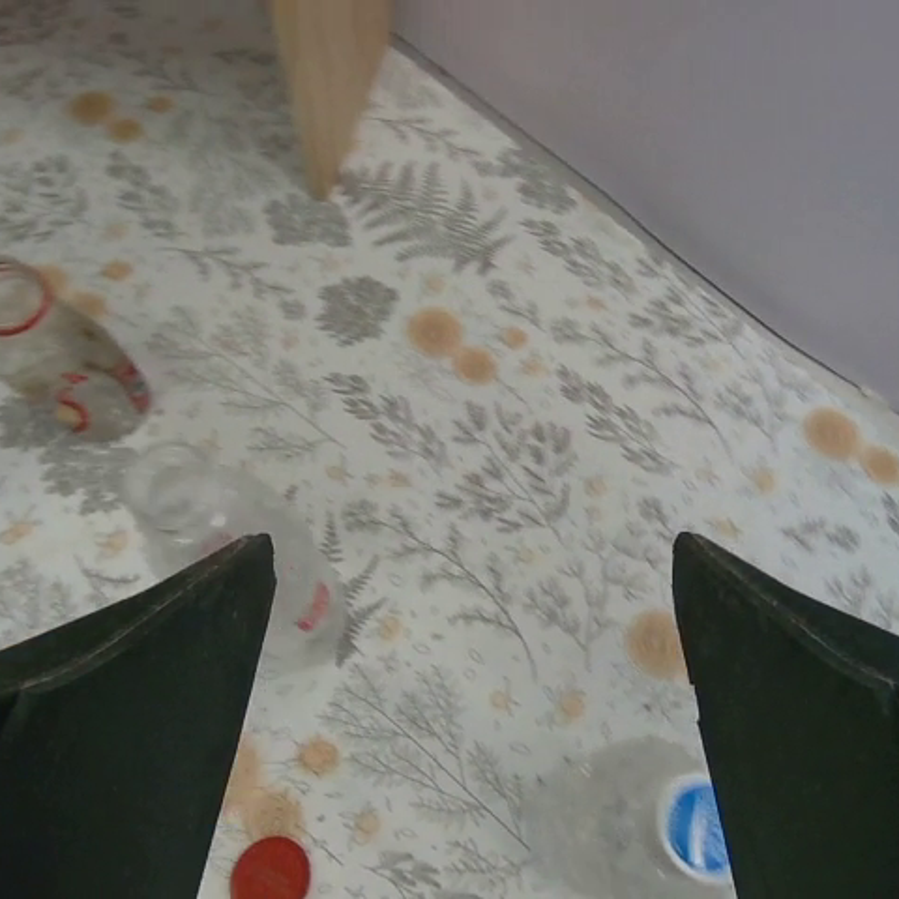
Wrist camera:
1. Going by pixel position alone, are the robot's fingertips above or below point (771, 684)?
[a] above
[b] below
[a] above
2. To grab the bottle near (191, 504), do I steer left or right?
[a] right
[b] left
[b] left
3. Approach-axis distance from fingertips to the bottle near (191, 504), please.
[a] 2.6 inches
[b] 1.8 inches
[a] 2.6 inches
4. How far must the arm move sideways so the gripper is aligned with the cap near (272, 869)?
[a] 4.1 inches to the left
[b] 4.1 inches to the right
[a] 4.1 inches to the left
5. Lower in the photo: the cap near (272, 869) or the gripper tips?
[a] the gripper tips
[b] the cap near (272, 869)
[b] the cap near (272, 869)
